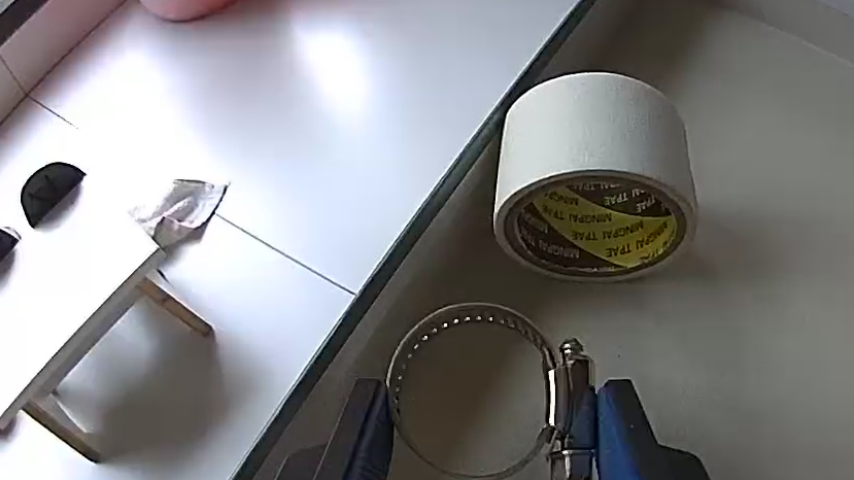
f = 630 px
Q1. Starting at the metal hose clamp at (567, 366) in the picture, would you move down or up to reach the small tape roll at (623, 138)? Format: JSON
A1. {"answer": "up"}

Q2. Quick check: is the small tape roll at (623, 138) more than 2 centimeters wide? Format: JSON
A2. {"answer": true}

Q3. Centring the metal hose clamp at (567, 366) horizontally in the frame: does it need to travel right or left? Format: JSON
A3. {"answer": "left"}

